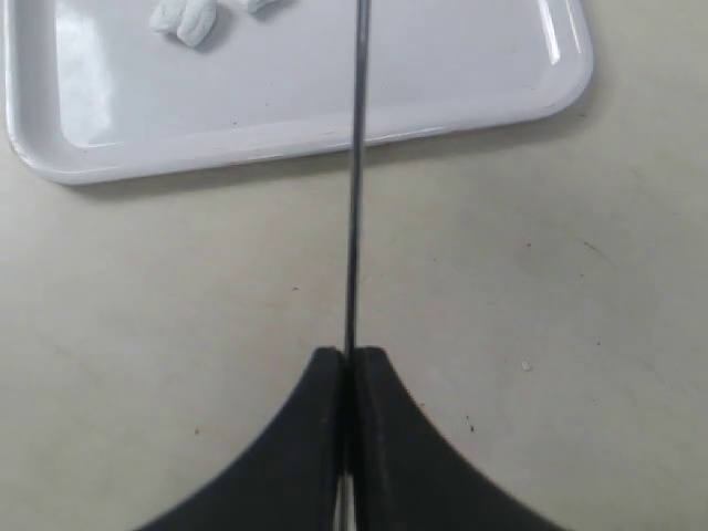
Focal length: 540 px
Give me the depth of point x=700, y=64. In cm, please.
approximately 26.0 centimeters
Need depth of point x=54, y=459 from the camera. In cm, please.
approximately 22.2 centimeters
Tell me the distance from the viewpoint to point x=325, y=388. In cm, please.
approximately 9.6 centimeters
